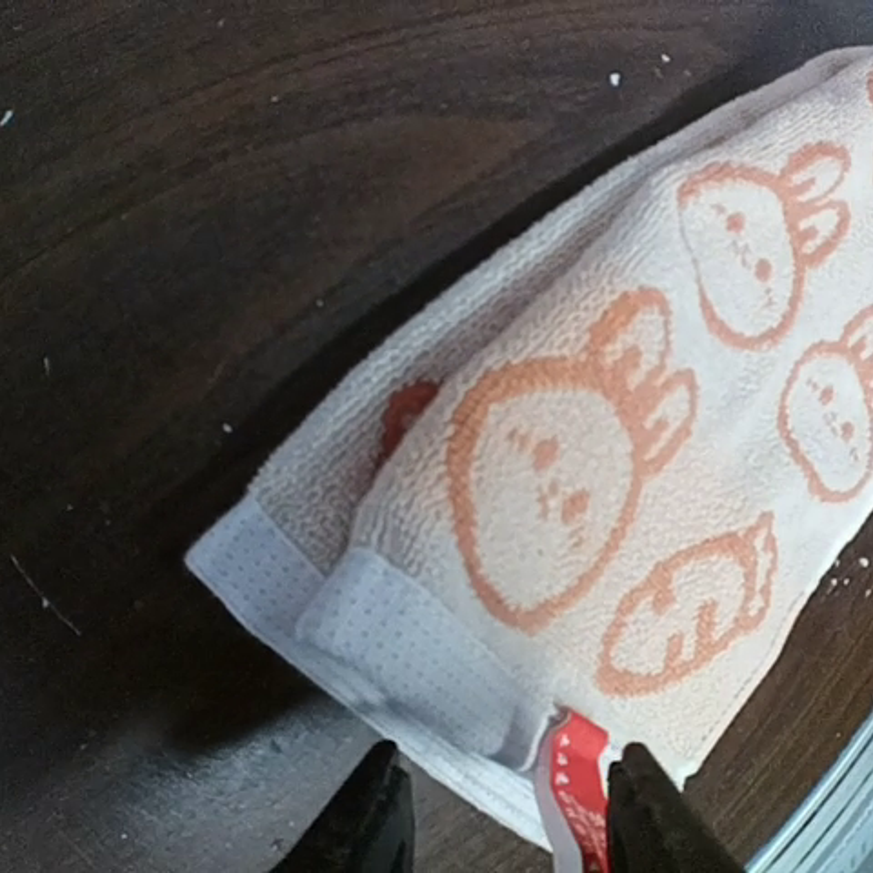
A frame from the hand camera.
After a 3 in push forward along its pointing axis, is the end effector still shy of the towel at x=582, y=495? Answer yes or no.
No.
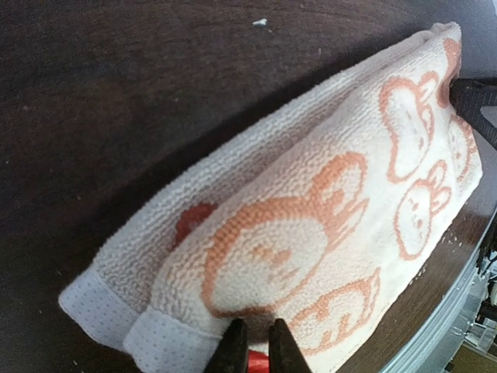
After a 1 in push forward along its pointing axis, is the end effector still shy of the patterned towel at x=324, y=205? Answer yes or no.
No.
